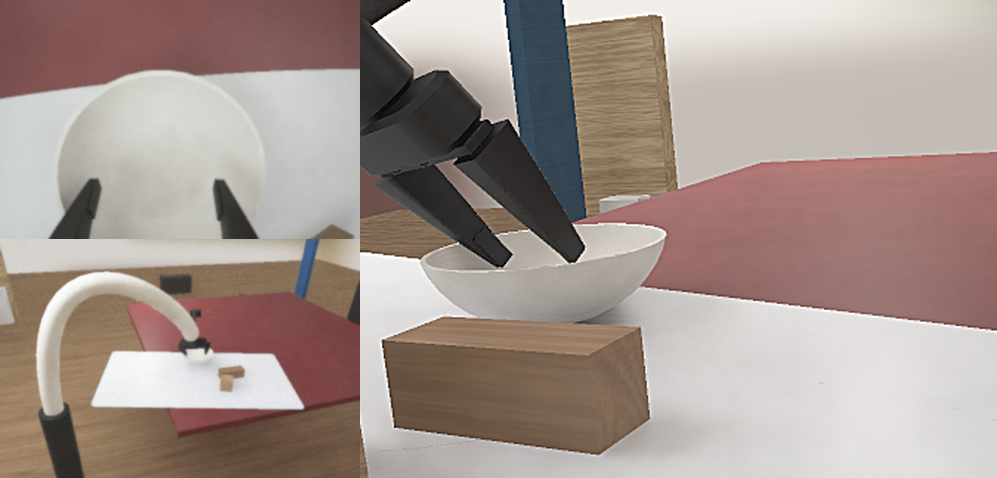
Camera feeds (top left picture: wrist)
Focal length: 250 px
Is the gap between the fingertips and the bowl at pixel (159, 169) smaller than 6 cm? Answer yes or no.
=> Yes.
